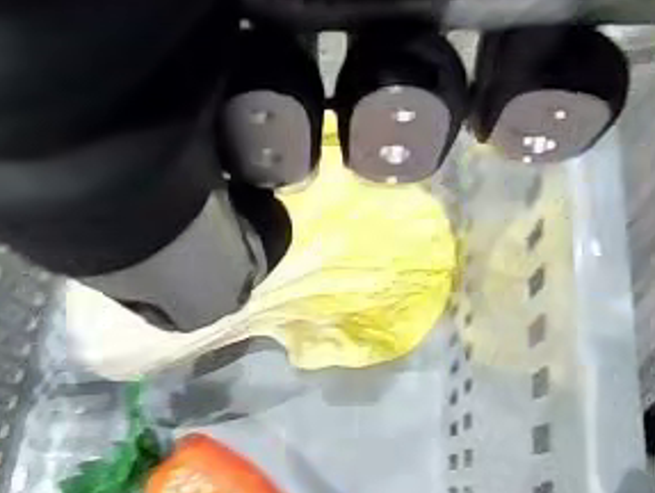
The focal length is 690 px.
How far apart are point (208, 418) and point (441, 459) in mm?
109

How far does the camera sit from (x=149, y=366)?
0.333 meters

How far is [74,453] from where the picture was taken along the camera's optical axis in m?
0.338

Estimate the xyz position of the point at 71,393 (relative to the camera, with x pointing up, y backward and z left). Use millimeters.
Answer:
(-75, -348, 131)

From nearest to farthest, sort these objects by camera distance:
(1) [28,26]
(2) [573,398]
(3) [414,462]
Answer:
(1) [28,26], (2) [573,398], (3) [414,462]

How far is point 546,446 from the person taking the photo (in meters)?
0.182

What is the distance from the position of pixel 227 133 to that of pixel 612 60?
0.151 ft

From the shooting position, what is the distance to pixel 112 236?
0.072 m

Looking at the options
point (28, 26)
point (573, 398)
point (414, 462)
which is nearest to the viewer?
point (28, 26)

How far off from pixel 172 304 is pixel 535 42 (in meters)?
0.056

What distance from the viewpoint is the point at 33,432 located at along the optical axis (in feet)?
1.132

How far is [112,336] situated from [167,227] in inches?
10.91

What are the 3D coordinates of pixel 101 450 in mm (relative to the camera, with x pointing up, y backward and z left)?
(-100, -335, 111)

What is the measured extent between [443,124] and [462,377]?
218 mm

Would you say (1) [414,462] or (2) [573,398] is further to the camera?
(1) [414,462]

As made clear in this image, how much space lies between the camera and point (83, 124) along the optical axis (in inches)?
2.34

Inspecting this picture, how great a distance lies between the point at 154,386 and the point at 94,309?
50 mm

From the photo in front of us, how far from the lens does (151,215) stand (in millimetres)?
73

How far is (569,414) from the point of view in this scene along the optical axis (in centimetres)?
16.7

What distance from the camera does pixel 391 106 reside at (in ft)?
0.262

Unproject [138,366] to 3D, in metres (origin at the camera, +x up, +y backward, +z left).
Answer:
(-0.058, -0.333, 0.093)

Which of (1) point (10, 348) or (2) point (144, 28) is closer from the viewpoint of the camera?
(2) point (144, 28)

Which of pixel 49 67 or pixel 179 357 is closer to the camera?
pixel 49 67
